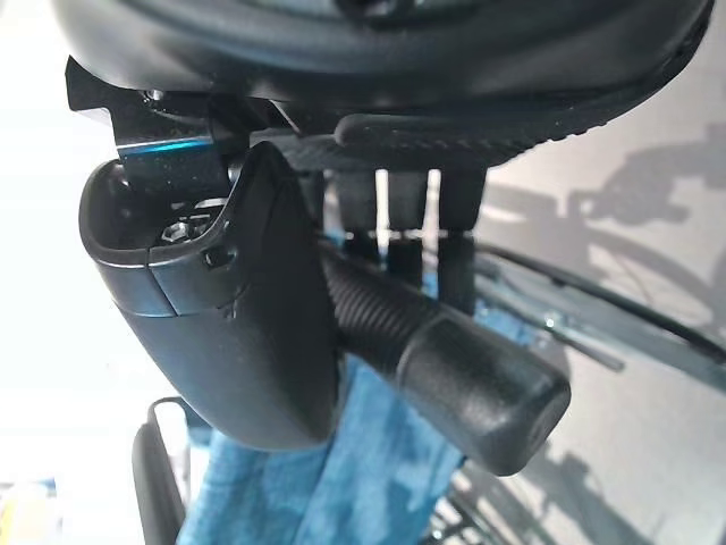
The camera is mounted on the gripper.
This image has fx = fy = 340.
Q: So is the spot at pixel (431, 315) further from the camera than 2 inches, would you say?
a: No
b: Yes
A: b
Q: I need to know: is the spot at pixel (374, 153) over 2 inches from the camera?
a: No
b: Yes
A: b
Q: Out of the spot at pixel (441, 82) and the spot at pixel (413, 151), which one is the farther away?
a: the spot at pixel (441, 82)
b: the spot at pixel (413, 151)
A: b
